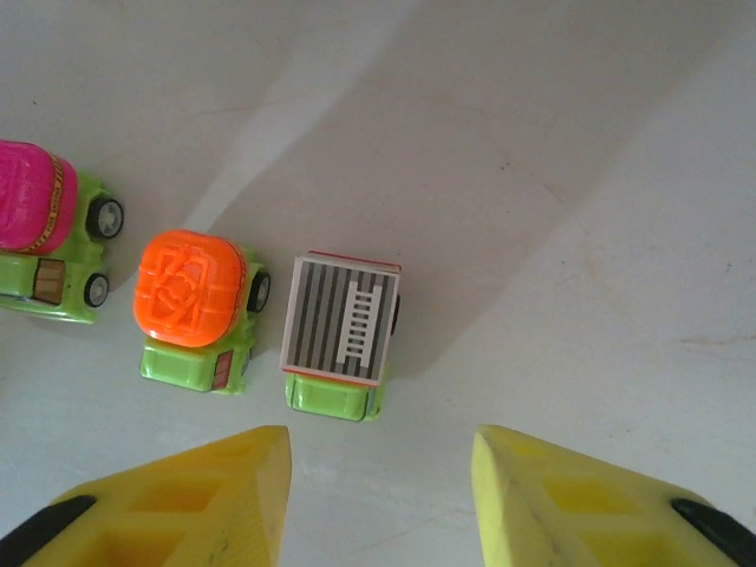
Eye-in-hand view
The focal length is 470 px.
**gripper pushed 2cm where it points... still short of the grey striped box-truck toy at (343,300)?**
yep

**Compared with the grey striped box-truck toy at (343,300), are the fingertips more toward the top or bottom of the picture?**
bottom

